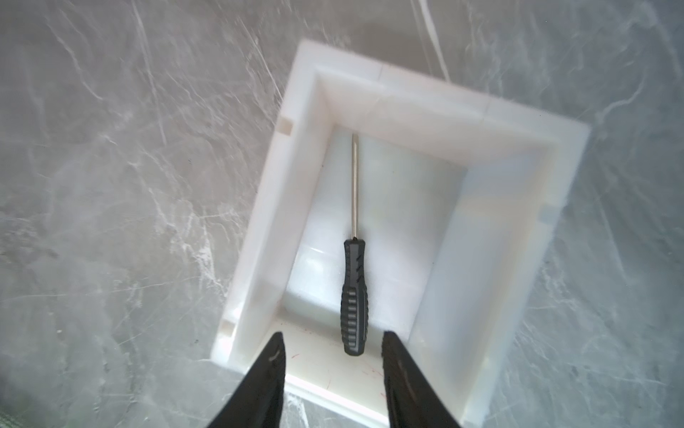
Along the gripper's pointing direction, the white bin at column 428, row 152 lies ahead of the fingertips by 10.8 cm.
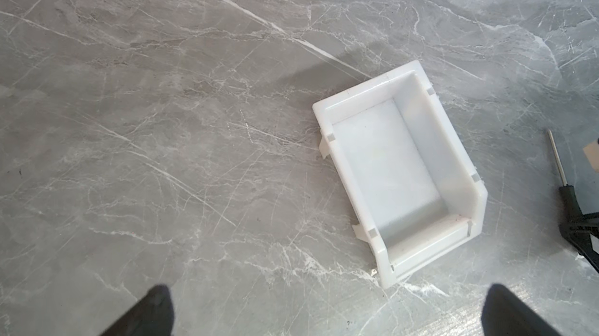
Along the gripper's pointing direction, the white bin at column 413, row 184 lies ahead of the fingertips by 23.9 cm.
